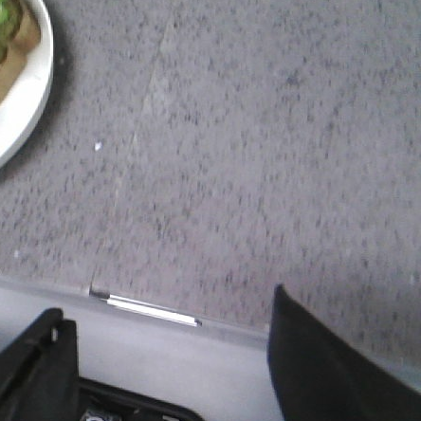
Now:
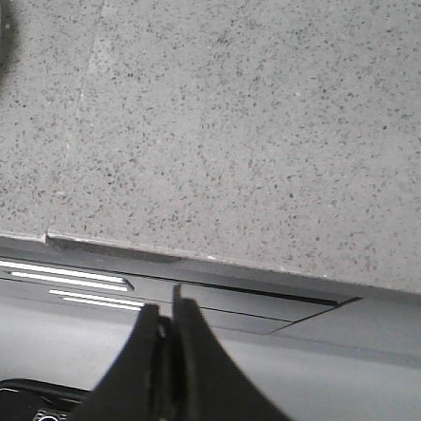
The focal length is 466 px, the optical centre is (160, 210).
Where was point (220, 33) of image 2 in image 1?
[290, 73]
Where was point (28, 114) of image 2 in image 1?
[79, 157]
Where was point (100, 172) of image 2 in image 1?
[150, 223]
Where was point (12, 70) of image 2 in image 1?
[65, 109]
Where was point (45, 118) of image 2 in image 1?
[95, 163]
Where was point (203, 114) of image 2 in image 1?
[266, 164]
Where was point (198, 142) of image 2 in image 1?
[259, 196]
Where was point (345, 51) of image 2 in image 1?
out of view
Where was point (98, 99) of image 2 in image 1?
[151, 142]
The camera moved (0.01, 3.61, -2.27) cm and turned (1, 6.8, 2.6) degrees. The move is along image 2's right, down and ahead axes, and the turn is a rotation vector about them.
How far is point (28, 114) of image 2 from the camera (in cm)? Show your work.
Same point in image 1: (79, 157)
Lens distortion: small
With the camera's turn undone = (79, 157) rotated by (-1, -6.8, -2.6) degrees = (19, 169)
Shift in y = 169 - 114 = 55 px
Pixels from centre = 169 - 210 = -41 px
Depth = (focal length × move down - pixels from centre × move ahead) / shift = (466 × 3.61 - (-41) × (-2.27)) / 55 = (1682.26 - 93.07) / 55 = 1589.19 / 55 = 28.9 cm
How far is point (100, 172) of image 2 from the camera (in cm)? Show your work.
Same point in image 1: (150, 223)
Lens distortion: small
With the camera's turn undone = (150, 223) rotated by (-1, -6.8, -2.6) degrees = (95, 233)
Shift in y = 233 - 172 = 61 px
Pixels from centre = 233 - 210 = 23 px
Depth = (focal length × move down - pixels from centre × move ahead) / shift = (466 × 3.61 - 23 × (-2.27)) / 61 = (1682.26 - (-52.21)) / 61 = 1734.47 / 61 = 28.4 cm
